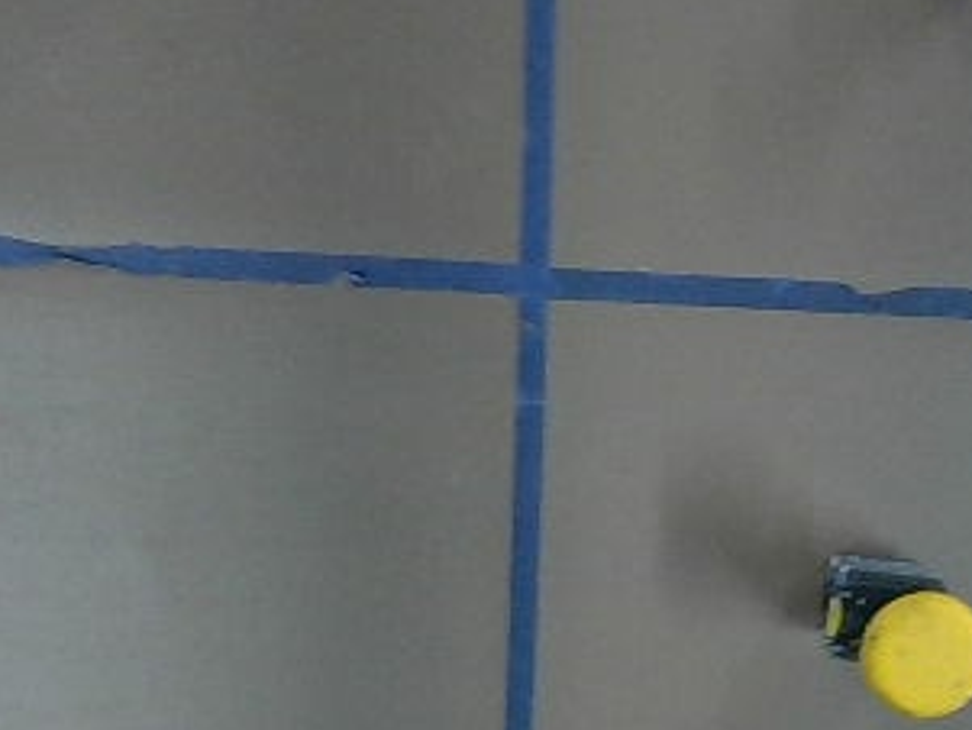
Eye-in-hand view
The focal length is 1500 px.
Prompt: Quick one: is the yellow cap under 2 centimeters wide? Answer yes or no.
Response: no

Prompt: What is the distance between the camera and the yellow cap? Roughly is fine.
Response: 44 centimeters

